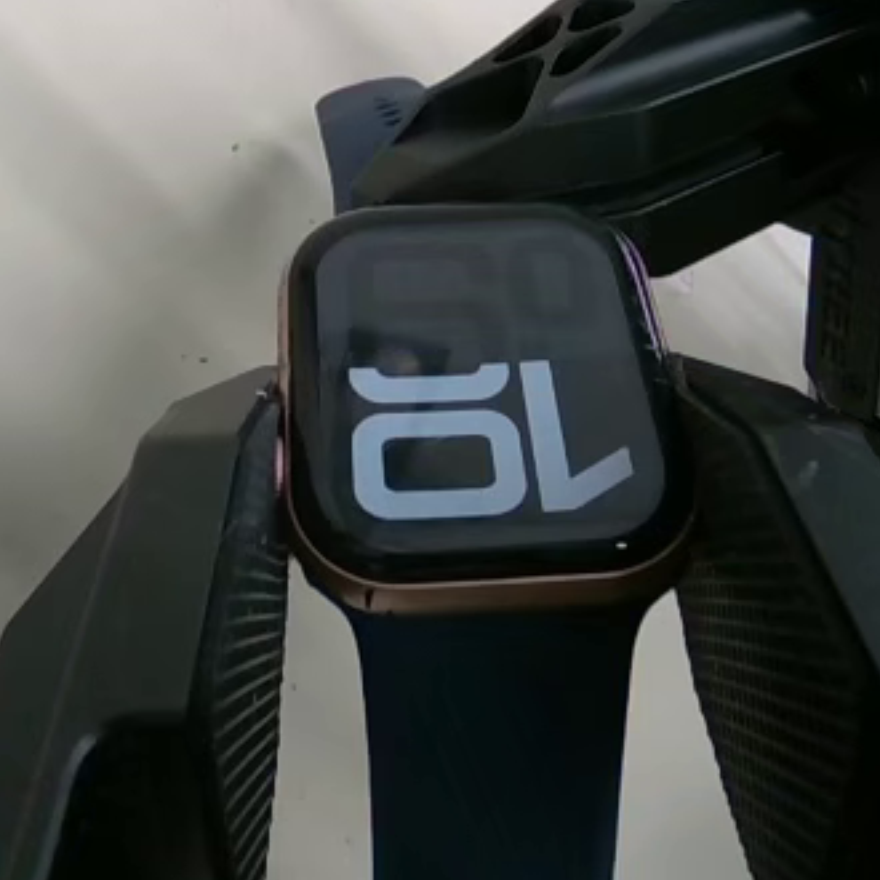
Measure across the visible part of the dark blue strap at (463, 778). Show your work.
True span ≈ 2.1 cm
Edge pixels: (372, 780), (620, 776)
Apparent span = √((620 - 372)² + (780 - 776)²) = 248 px
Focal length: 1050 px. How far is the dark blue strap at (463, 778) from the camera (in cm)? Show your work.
Distance = focal length · true span / apparent span = 1050 · 2.1 / 248 = 8.9 cm
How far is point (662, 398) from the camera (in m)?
0.090
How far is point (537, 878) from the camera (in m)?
0.089
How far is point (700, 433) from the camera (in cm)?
8.6
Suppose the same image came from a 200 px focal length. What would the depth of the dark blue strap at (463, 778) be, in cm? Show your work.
Distance = focal length · true span / apparent span = 200 · 2.1 / 248 = 1.7 cm
